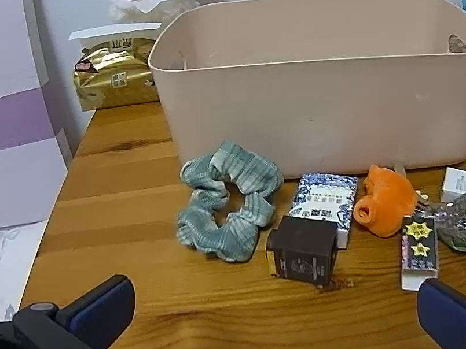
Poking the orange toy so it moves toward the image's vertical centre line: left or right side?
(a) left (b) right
b
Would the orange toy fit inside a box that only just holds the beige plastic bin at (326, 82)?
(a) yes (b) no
a
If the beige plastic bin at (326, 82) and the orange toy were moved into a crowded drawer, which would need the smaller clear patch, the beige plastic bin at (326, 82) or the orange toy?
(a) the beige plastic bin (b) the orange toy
b
